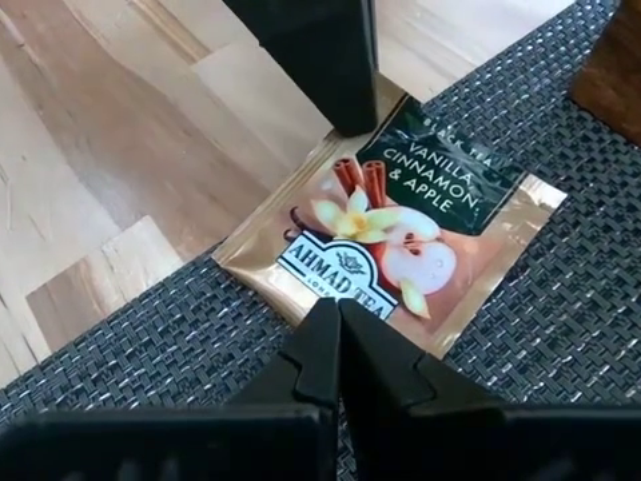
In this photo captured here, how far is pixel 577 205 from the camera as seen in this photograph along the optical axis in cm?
12.0

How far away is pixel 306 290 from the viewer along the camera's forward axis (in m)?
0.110

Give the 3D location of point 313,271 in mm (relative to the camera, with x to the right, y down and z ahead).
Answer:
(-2, 8, 112)

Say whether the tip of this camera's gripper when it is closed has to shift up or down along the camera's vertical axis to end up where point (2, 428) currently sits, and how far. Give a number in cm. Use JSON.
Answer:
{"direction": "down", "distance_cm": 2.7}

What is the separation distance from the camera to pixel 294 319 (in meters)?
0.108

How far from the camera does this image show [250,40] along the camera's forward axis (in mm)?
153

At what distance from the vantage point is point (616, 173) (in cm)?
12.4

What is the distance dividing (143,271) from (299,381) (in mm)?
71

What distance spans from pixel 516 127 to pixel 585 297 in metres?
0.053

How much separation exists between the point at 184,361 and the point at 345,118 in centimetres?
7.9

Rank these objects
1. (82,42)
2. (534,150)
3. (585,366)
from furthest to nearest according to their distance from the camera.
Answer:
(82,42) > (534,150) > (585,366)

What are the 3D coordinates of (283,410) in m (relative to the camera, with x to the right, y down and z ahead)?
(-0.003, 0.014, 0.036)

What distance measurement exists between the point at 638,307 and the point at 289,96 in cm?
11.2

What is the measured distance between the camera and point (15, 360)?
109 millimetres

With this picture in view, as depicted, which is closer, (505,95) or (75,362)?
(75,362)

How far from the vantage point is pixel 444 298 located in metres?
0.109

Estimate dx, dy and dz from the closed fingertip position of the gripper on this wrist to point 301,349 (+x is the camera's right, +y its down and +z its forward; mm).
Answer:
(-9, 0, -33)

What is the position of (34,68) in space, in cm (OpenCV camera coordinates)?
(-10.5, -6.3, 15.4)

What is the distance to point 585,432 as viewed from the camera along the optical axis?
0.037m

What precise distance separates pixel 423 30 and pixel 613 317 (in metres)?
0.106

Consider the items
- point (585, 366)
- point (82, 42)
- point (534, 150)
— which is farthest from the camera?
point (82, 42)

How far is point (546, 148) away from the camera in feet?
0.420

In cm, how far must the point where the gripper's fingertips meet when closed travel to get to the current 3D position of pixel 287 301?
1.4

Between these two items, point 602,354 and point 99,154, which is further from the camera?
point 99,154

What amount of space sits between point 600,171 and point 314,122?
0.082m

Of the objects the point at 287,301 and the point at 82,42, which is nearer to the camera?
the point at 287,301

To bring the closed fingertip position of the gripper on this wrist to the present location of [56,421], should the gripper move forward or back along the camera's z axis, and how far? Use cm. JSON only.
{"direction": "back", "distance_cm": 7.5}
